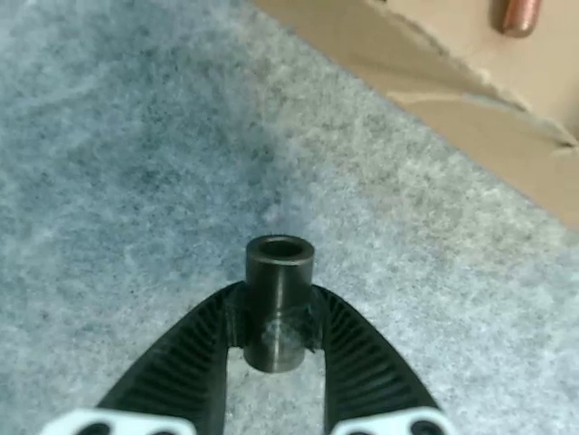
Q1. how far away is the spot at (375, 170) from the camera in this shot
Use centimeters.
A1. It's roughly 14.3 cm from the lens.

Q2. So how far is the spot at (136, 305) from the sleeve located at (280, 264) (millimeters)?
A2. Roughly 66 mm in a straight line.

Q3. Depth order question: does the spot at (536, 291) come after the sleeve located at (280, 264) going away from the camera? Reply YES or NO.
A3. YES

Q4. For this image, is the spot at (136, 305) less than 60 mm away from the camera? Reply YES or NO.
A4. NO

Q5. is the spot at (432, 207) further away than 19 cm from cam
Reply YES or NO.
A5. NO

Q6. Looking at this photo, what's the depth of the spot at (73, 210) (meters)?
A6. I'd estimate 0.139 m.

